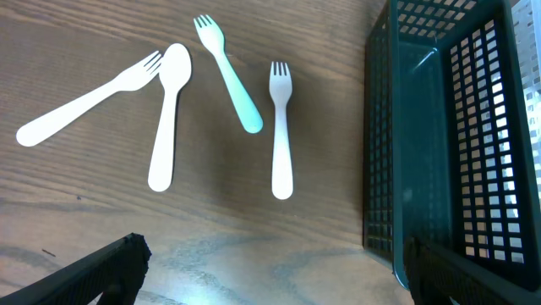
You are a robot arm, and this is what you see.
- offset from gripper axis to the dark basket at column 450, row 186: 20.3 centimetres to the right; 9.9 centimetres down
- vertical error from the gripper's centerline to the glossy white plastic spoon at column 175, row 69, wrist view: 2.2 centimetres up
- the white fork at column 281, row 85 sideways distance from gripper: 1.0 centimetres to the right
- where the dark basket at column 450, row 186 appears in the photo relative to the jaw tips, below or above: above
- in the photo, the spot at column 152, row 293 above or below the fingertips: below
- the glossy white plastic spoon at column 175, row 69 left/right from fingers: 10.8 centimetres to the left
